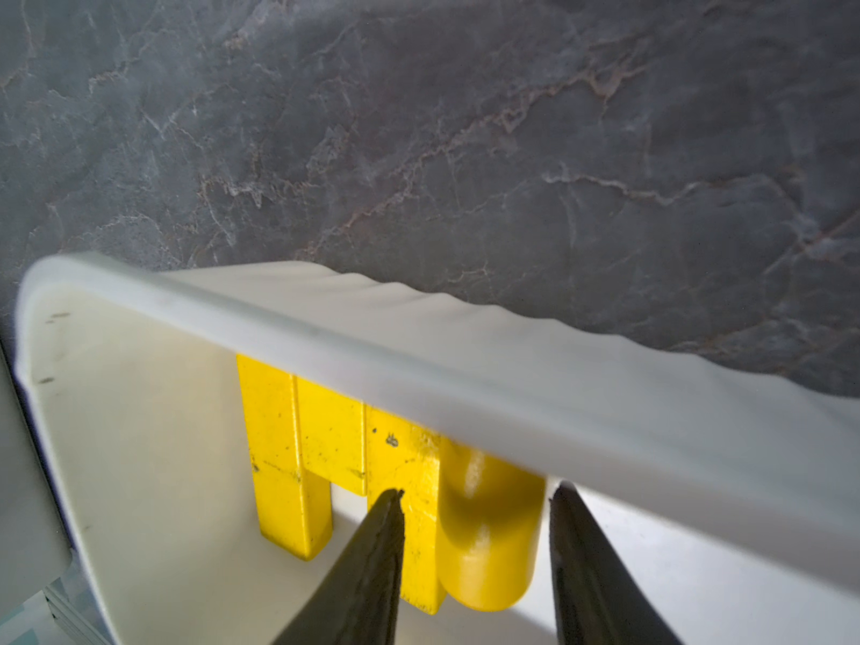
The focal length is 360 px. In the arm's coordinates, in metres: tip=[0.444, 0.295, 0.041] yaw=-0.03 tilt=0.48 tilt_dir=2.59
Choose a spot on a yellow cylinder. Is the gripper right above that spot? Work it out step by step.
Yellow cylinder: pixel (487, 559)
Going straight down, the gripper lands at: (474, 518)
Gap right in the picture ≈ 0.006 m
Gap up in the picture ≈ -0.003 m
Picture right, in the arm's axes = (cos(yaw), sin(yaw)) = (cos(-0.03), sin(-0.03)) = (1.000, -0.030)
Picture up, in the arm's axes = (-sin(yaw), cos(yaw)) = (0.030, 1.000)
Move = gap right · picture right + gap up · picture up = 0.006 · (1.000, -0.030) + (-0.003) · (0.030, 1.000) = (0.006, -0.003) m
New position = tip + move = (0.444, 0.295) + (0.006, -0.003) = (0.450, 0.292) m
Distance to move = √(0.006² + (-0.003)²) = 0.007 m
Lined up (within 0.02 m)? 0.007 < 0.02, so yes
